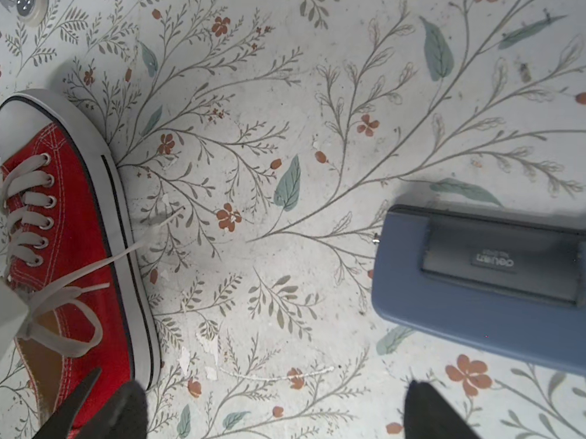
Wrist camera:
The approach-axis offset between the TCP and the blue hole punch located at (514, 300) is 2.1 in.
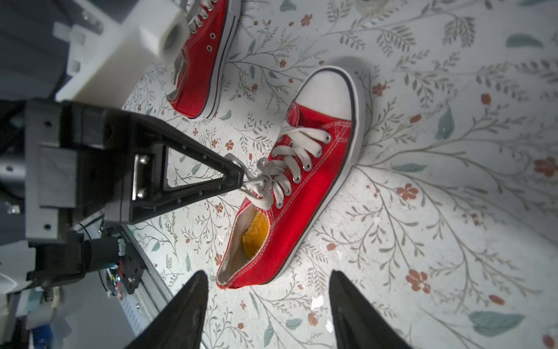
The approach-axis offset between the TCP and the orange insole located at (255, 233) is 4.3 in.
